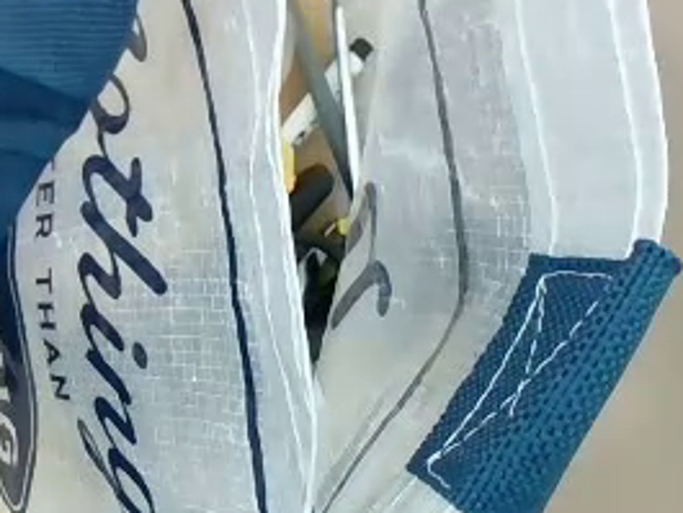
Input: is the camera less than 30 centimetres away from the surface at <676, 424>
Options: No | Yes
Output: No
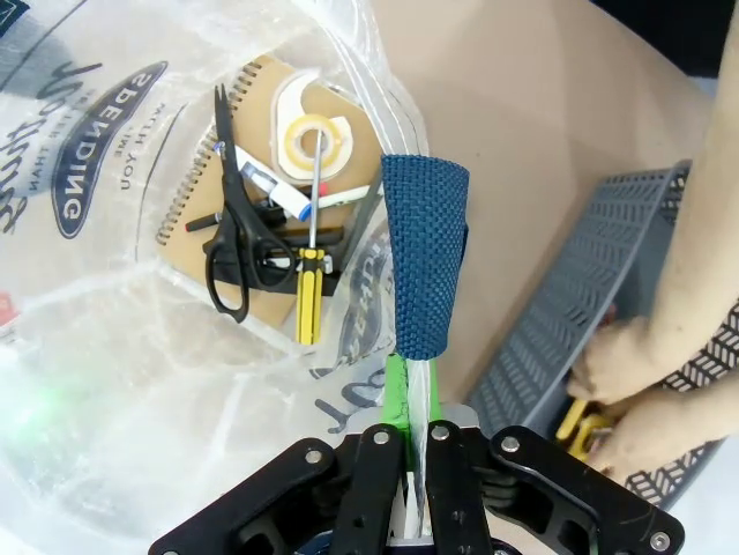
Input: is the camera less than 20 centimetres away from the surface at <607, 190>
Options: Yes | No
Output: No
